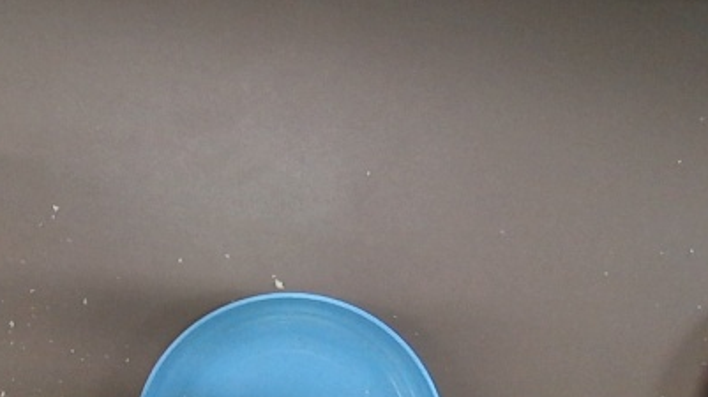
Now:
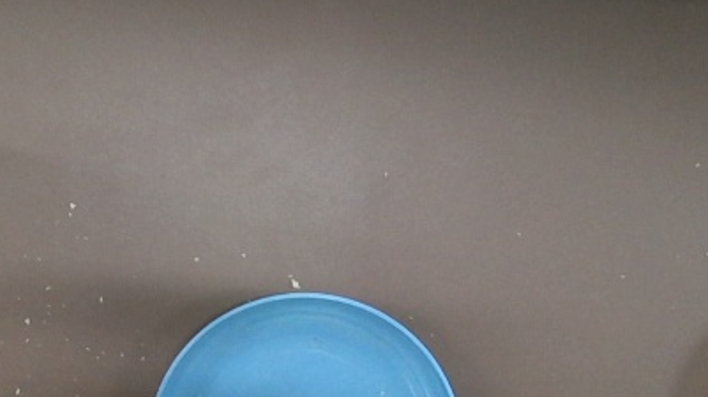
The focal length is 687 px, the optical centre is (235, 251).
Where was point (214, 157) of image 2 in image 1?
[197, 158]
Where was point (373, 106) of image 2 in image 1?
[355, 106]
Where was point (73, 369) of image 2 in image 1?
[58, 371]
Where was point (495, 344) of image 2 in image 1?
[479, 343]
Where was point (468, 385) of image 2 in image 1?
[453, 384]
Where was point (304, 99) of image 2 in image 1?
[286, 99]
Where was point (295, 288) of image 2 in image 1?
[279, 288]
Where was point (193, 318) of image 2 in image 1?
[177, 319]
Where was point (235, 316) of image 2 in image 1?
[219, 317]
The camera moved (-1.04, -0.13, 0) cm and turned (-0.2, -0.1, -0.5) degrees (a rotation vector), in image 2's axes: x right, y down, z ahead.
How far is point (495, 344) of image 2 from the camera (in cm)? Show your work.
Match in image 1: (479, 343)
Lens distortion: small
Without the rotation = (479, 343) rotated by (0.2, 0.1, 0.5) degrees = (479, 343)
Shift in x = 479 - 495 = -16 px
Pixels from centre = 479 - 235 = 244 px
Depth = (focal length · move right - pixels from centre · move ahead) / shift = (687 · (-1.04) - 244 · 0) / (-16) = (-714.48 - 0) / (-16) = -714.48 / (-16) = 44.7 cm
